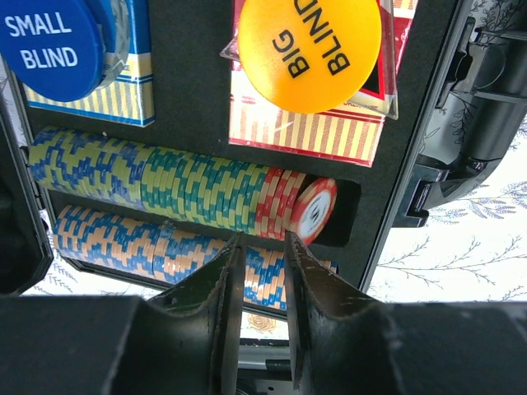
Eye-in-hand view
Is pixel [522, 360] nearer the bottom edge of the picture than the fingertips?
Yes.
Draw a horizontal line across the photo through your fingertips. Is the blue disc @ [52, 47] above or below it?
Above.
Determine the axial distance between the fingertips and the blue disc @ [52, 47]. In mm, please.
49 millimeters.
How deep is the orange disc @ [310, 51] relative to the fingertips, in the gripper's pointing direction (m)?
0.027 meters.
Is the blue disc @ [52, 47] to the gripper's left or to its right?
Left.
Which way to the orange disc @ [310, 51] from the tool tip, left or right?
Right.
